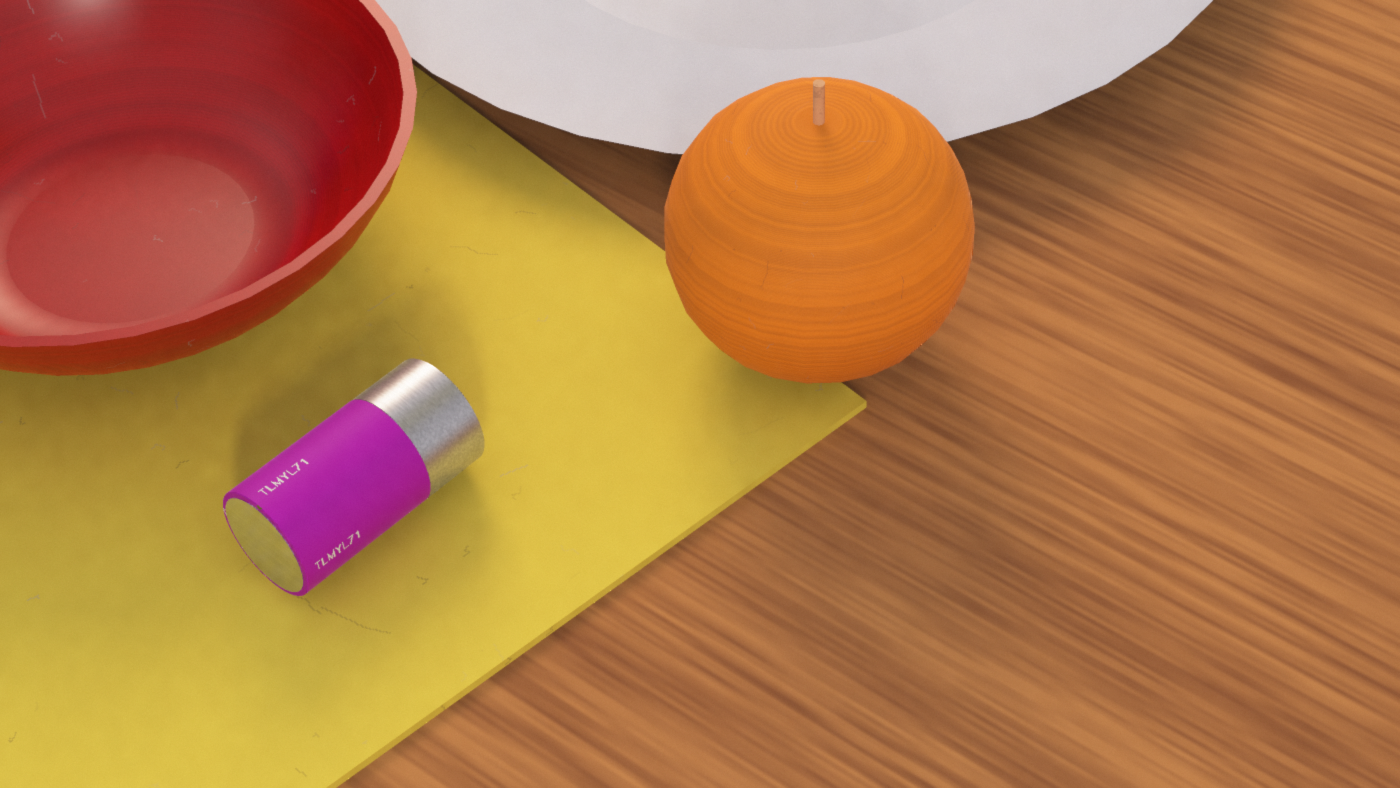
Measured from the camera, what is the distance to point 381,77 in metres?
0.573

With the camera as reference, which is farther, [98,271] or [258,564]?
[98,271]

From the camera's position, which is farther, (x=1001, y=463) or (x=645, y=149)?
(x=645, y=149)

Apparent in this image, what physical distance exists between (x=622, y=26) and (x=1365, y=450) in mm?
216

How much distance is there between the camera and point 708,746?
48.2cm

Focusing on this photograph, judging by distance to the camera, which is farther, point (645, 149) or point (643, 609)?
point (645, 149)

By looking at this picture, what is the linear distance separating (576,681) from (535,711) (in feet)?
0.035

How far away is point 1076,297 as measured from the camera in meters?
0.563

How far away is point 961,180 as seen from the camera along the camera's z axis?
0.522 metres

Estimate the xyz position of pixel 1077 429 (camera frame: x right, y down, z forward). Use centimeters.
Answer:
(8.2, 0.8, 53.5)

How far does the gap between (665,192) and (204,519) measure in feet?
0.461

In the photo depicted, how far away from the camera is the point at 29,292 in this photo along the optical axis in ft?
1.860

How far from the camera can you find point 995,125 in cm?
58.0

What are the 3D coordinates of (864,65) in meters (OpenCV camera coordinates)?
(0.040, -0.081, 0.605)

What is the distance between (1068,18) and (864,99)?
0.114 m

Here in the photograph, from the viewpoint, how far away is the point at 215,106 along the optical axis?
23.77 inches

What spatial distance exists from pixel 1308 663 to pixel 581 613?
0.479ft

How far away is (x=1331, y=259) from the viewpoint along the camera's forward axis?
1.867 feet

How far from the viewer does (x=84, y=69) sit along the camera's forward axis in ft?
1.985

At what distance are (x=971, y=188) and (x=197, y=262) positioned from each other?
0.183m

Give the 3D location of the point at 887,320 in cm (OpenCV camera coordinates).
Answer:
(3.9, -1.5, 51.0)
